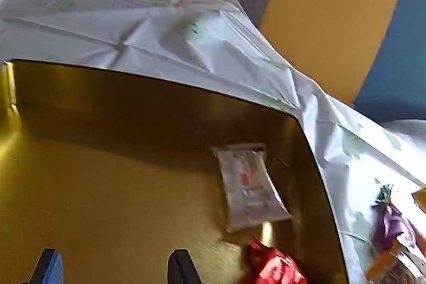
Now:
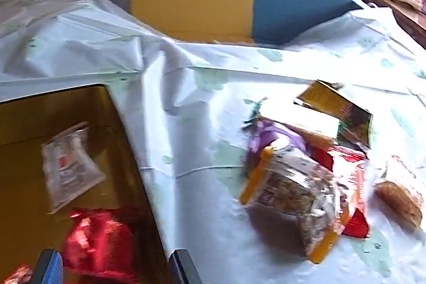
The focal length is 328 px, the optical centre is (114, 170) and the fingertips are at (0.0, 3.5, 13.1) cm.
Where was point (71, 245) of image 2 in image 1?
[262, 280]
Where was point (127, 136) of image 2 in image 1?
[321, 185]
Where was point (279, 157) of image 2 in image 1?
[406, 250]
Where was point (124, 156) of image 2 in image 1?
[294, 201]
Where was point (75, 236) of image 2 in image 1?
[265, 272]
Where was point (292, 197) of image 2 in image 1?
out of view
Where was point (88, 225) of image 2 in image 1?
[280, 266]
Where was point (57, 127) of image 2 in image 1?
[232, 136]
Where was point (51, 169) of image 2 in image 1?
[231, 181]
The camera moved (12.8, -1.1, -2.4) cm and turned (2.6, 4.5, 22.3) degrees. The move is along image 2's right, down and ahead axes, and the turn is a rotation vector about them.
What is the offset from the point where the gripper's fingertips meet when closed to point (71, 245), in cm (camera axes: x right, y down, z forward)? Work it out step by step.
Match in image 1: (262, 280)
Lens distortion: too large to triangulate
Depth by eye ≈ 21.2 cm
Right of the camera ≈ -2.9 cm
Down from the camera ≈ 5.0 cm
From the fingertips = (right, down, depth) - fingertips = (-2.9, 5.0, 21.2) - (0.0, 3.5, 13.1) = (-2.9, 1.5, 8.1) cm
Between the fingers? no
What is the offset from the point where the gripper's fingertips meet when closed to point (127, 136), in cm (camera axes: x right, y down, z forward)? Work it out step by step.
Match in image 1: (321, 185)
Lens distortion: too large to triangulate
Depth by eye ≈ 25.6 cm
Right of the camera = (x - centre x) * depth / focal length = (127 - 114) * 25.6 / 328 = 1.0 cm
Down from the camera = (y - centre y) * depth / focal length = (136 - 170) * 25.6 / 328 = -2.7 cm
From the fingertips = (right, down, depth) - fingertips = (1.0, -2.7, 25.6) - (0.0, 3.5, 13.1) = (1.0, -6.2, 12.5) cm
Between the fingers? no
